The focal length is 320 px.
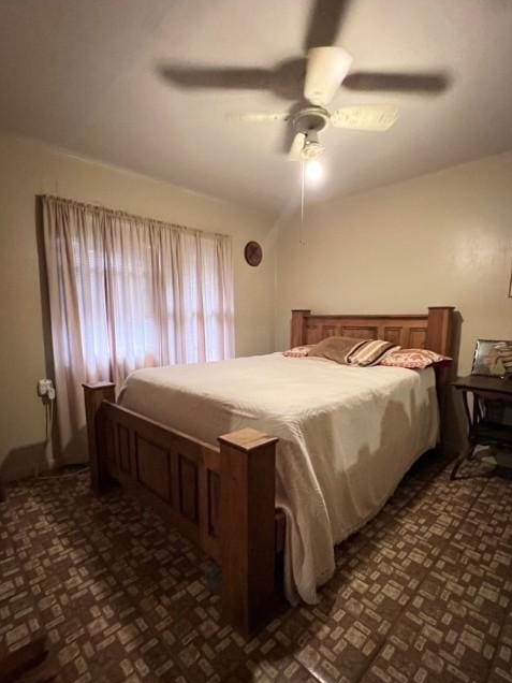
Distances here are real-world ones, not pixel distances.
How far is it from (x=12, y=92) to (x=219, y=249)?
1986mm

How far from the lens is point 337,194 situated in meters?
3.55

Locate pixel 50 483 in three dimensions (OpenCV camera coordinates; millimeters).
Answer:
(-1546, 1084, 2323)

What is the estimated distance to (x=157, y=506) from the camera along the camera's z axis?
166cm

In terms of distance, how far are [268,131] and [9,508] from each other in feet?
10.1

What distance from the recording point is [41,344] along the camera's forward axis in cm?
254

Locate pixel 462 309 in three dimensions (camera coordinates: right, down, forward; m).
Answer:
(1.82, -0.26, 2.85)

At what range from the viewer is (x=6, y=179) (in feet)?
7.84

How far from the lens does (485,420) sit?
8.22ft

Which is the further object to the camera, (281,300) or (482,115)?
(281,300)

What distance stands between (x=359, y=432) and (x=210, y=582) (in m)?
1.02

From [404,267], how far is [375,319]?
550 mm

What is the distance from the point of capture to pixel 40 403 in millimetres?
2515

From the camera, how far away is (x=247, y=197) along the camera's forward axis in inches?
142

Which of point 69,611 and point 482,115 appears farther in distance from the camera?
point 482,115

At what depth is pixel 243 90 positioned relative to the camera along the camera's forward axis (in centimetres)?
194

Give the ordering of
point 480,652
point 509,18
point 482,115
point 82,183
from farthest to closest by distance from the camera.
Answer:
point 82,183 > point 482,115 > point 509,18 > point 480,652

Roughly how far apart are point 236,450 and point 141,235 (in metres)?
2.53

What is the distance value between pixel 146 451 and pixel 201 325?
188 centimetres

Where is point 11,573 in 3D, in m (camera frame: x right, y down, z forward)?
(-1.19, 1.14, 1.46)

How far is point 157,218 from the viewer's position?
3183mm

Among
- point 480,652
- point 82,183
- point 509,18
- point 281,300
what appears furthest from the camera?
point 281,300

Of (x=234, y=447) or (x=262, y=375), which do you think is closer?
(x=234, y=447)
